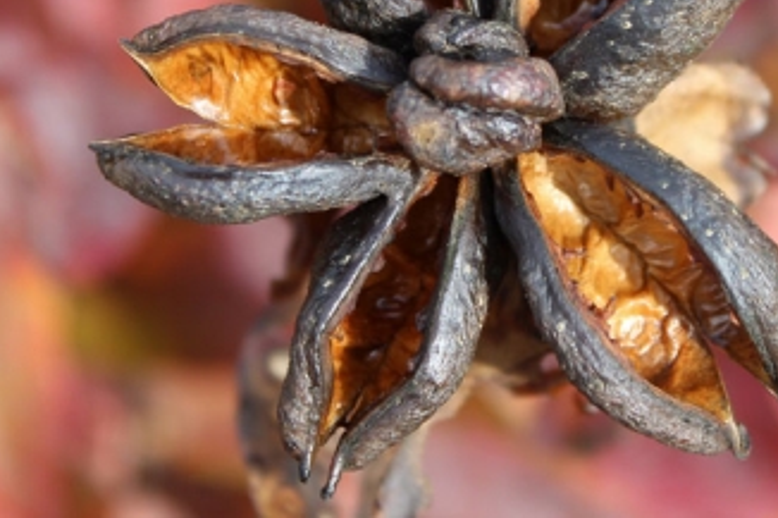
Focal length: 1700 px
Please tell me whether the spot at x=232, y=187 or the spot at x=707, y=127 is farther from the camera.

spot at x=707, y=127

What's the camera depth reading for the central knob of pod in inches? Leave out the unit.

4.6

Tell me how far into the scene the spot at x=380, y=321 sits, measured from the camera. Use inches. Leave out the unit.

5.2

Depth reading at the spot at x=674, y=292 in inches? Leave out the unit.

5.2

